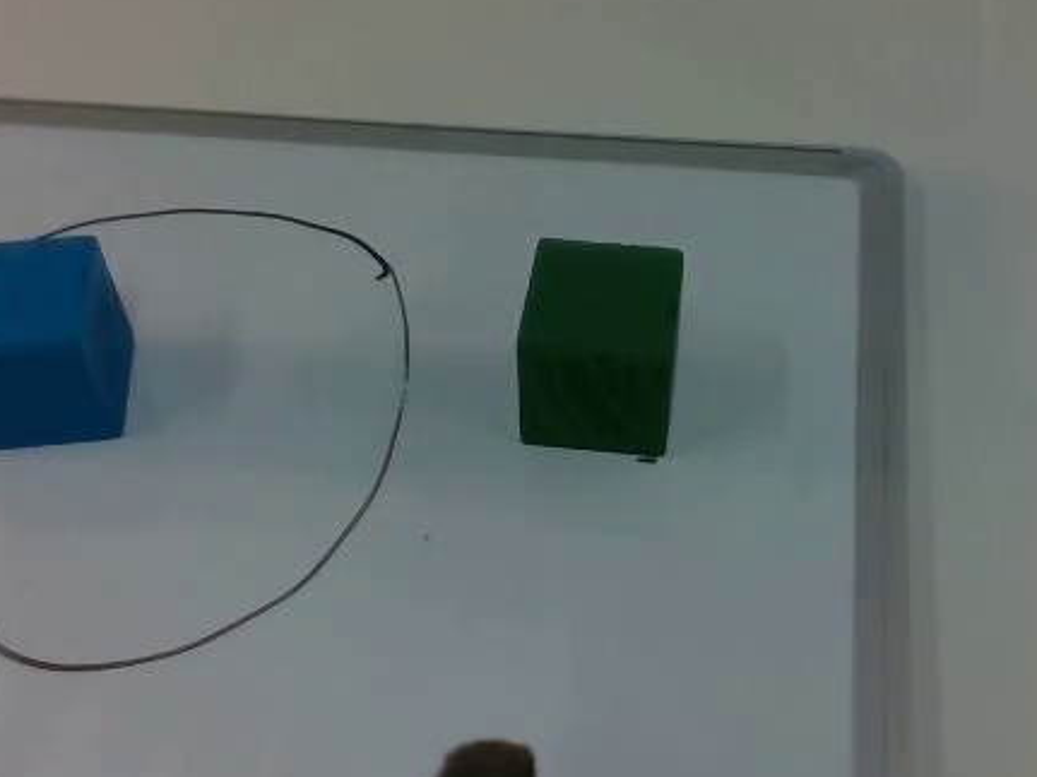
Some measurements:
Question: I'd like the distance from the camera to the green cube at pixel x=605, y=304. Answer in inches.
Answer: about 18.1 inches

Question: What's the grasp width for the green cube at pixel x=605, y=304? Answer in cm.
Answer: about 4.8 centimetres

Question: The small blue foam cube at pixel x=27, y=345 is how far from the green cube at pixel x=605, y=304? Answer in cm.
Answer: about 17.9 centimetres

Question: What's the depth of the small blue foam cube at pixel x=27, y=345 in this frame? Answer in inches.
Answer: about 17.9 inches

